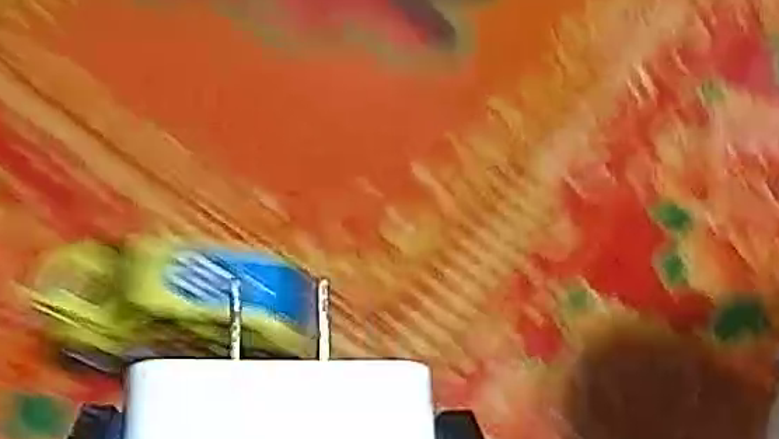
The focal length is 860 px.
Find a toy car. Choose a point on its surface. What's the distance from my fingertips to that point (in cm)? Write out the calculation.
Where the fingertips would meet: at (273, 430), depth ~ 13.1 cm
Toy car: at (115, 302), depth ~ 19.8 cm
Ahead = object depth - fingertip depth = 19.8 - 13.1 = 6.7 cm
Right of the fingertips ~ -3.7 cm
Down from the fingertips ~ -1.2 cm
Total distance = sqrt(ahead**2 + right**2 + down**2) = sqrt(6.7**2 + (-3.7)**2 + (-1.2)**2) = 7.7 cm
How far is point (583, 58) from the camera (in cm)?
27.6
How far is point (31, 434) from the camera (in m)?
0.204
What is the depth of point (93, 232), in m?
0.240
